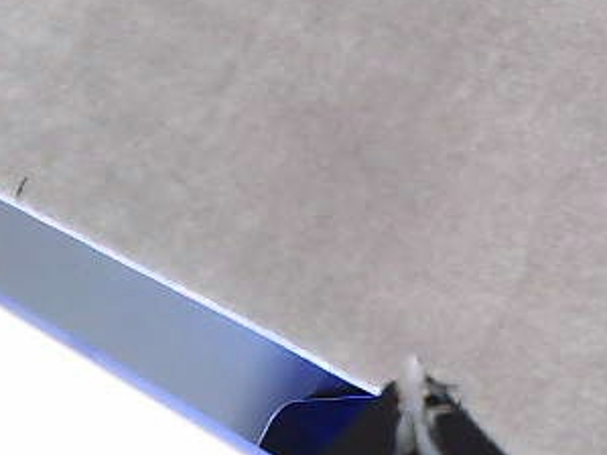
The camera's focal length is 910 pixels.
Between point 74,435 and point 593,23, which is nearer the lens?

Point 593,23

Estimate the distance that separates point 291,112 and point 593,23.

Around 122 mm

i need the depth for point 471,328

Around 317 mm

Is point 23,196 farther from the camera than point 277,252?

Yes

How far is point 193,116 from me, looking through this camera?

Around 389 mm

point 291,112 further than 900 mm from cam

No

